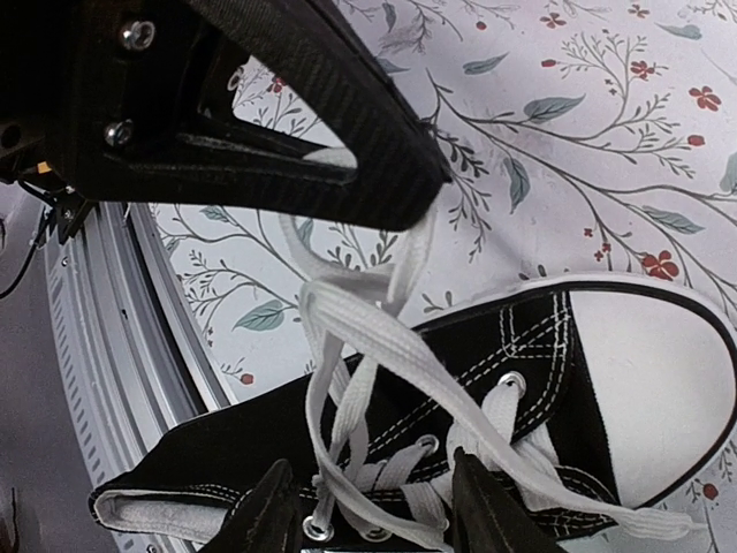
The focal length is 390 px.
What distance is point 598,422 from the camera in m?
0.089

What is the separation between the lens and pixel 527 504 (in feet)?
0.281

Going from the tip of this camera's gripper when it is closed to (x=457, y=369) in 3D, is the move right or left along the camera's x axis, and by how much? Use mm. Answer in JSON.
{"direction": "right", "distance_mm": 26}

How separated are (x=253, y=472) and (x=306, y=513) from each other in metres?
0.042

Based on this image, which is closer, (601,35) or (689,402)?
(689,402)

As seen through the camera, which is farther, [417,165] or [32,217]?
[32,217]

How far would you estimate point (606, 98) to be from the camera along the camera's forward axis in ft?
0.494

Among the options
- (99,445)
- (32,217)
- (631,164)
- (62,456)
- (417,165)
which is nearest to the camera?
(417,165)

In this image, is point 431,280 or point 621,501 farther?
point 431,280

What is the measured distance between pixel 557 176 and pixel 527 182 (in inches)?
0.54

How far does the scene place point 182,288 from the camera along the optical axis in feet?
0.736

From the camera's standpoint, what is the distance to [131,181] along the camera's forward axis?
7.0cm

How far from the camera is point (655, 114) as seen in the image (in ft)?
0.456

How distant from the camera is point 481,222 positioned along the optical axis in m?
0.162

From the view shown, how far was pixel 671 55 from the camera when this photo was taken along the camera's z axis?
140 millimetres

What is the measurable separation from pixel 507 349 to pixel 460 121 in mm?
117

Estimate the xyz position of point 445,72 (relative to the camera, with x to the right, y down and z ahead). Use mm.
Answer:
(40, -109, 190)

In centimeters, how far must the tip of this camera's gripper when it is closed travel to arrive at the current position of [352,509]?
1.4

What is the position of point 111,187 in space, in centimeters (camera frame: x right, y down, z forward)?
(-5.6, -1.9, 7.1)

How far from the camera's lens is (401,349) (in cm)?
7.4

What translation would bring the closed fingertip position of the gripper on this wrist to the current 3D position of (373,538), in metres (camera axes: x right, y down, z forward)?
(0.000, 0.025, 0.003)

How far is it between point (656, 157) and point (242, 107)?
252mm

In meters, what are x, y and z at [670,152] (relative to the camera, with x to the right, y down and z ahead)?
(0.133, -0.054, 0.133)

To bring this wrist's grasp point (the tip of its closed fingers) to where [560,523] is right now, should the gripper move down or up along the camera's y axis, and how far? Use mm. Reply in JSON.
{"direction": "down", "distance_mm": 21}

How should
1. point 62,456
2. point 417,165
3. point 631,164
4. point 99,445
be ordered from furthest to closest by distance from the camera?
point 62,456
point 99,445
point 631,164
point 417,165

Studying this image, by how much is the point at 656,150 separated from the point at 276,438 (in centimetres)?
19.9

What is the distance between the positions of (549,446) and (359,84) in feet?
0.324
